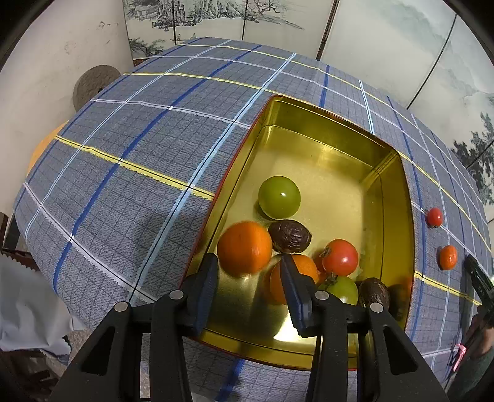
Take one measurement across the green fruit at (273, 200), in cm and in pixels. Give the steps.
Physical span ≈ 3.4 cm
Endpoints: (260, 208), (297, 187)
Span in pixels = √((297 - 260)² + (208 - 187)²) = 43 px
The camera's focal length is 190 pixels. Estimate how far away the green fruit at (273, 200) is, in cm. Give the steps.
Depth = focal length · physical span / span in pixels = 190 · 3.4 / 43 = 15.0 cm
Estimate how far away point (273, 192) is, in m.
0.15
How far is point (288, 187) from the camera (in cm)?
14.8
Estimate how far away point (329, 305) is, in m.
0.07
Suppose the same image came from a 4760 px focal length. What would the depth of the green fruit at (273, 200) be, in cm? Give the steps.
Depth = focal length · physical span / span in pixels = 4760 · 3.4 / 43 = 376.4 cm
